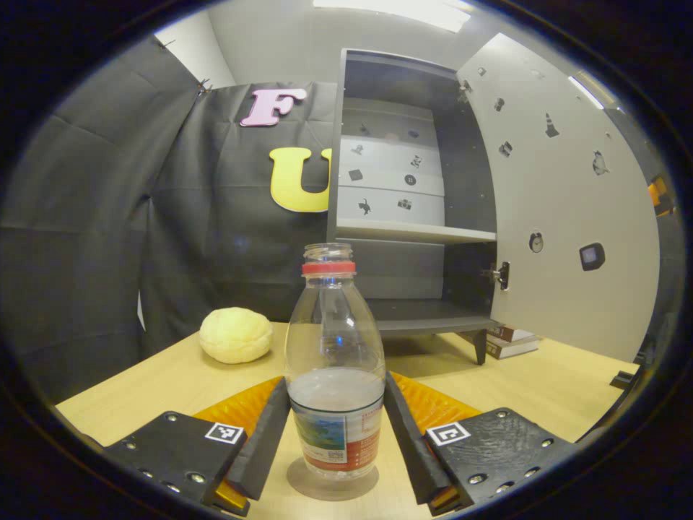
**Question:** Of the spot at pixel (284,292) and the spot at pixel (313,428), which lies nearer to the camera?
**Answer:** The spot at pixel (313,428)

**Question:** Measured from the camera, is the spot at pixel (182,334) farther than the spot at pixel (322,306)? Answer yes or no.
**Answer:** Yes

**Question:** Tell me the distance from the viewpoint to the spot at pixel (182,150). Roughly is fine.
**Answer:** Approx. 0.71 m

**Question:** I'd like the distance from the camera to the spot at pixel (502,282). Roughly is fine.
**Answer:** Approx. 0.39 m

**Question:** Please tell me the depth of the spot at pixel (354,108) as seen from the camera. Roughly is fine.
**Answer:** Approx. 0.69 m

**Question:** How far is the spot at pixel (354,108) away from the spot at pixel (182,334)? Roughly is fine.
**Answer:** Approx. 1.22 m

